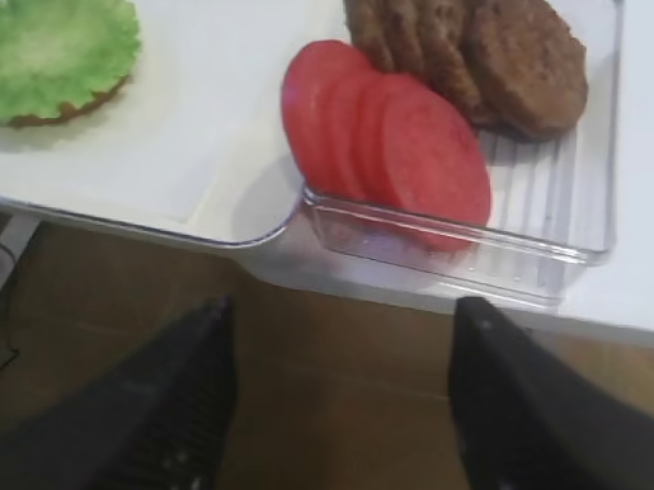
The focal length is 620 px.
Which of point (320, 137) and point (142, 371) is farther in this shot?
point (320, 137)

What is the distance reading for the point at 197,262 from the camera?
4.062ft

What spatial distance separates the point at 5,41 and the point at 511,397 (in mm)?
378

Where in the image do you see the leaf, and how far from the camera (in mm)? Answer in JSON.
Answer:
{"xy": [38, 50], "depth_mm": 362}

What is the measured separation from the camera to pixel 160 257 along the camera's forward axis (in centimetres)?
124.4

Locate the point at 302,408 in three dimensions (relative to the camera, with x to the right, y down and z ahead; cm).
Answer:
(-4.1, 28.0, 108.5)

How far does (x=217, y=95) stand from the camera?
367mm

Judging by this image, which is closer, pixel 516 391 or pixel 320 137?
pixel 516 391

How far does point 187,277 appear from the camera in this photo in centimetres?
122.1

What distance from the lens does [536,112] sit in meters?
0.31

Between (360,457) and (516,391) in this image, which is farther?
(360,457)

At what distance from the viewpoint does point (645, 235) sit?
0.31 meters

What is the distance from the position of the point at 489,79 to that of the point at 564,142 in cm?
7.1

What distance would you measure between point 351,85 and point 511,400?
21.8 cm

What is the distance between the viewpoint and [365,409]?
3.536ft

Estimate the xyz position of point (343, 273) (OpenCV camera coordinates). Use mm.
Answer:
(8, 14, 304)

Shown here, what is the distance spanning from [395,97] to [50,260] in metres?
1.13

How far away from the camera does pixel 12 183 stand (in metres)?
0.33
